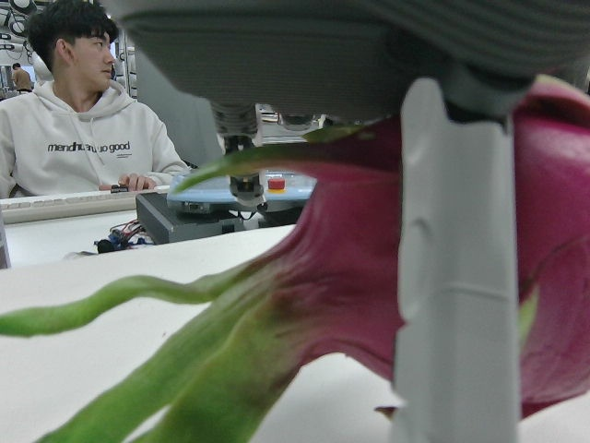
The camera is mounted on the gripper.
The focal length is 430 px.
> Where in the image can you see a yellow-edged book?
I can't spot any yellow-edged book.
> Find the fruit and give the pixel.
column 350, row 278
> Find the depth of the spot at column 351, row 101.
10 cm
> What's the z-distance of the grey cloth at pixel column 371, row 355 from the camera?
I don't see any grey cloth in this image.
